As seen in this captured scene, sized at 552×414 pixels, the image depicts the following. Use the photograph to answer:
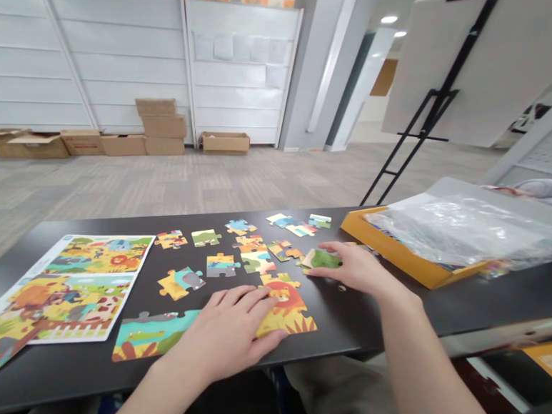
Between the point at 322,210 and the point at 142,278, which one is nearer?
the point at 142,278

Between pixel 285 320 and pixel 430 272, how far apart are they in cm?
26.3

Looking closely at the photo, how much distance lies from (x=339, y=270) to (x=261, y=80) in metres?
3.012

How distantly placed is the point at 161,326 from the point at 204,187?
1.706 meters

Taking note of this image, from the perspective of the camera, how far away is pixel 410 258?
0.441m

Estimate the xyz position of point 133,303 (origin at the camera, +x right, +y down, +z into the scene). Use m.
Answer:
(-0.209, 0.188, 0.290)

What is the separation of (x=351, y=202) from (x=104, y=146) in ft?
8.823

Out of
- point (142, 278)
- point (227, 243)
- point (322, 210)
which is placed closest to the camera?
point (142, 278)

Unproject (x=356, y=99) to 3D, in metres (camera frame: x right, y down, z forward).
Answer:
(0.924, -1.689, 2.887)

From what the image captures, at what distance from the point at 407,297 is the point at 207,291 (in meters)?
0.270

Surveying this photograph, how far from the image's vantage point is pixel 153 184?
1.826 m

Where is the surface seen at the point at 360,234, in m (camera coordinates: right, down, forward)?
(0.179, 0.080, 0.521)

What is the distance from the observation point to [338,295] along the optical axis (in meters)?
0.378

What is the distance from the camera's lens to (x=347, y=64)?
252.2 cm

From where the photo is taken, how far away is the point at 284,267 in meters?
0.408

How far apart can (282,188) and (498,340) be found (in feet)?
5.274

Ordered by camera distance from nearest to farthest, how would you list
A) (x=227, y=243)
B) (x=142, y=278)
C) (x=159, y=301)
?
(x=159, y=301) < (x=142, y=278) < (x=227, y=243)

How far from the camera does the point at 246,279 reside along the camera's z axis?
367 mm

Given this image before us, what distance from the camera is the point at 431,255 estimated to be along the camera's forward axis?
0.405 m

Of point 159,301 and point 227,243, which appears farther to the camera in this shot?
point 227,243

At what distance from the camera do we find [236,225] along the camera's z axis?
20.00 inches

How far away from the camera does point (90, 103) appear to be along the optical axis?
6.920ft

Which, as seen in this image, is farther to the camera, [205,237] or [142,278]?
[205,237]
